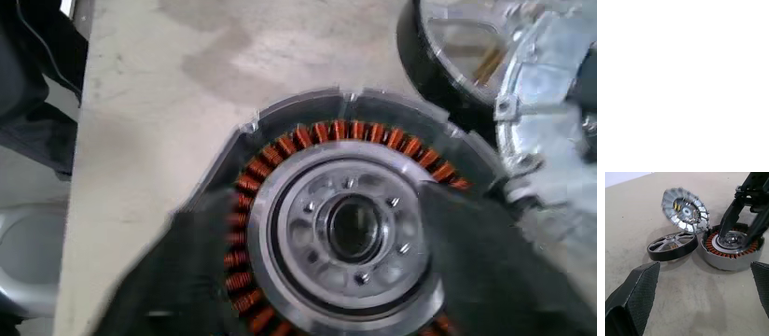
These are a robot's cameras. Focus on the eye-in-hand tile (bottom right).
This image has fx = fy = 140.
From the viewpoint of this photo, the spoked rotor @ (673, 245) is 0.200 meters away.
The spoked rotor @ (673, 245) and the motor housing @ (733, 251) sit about 0.086 meters from each other.
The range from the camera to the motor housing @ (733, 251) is 0.182 meters.
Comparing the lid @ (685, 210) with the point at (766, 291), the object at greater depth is the lid @ (685, 210).
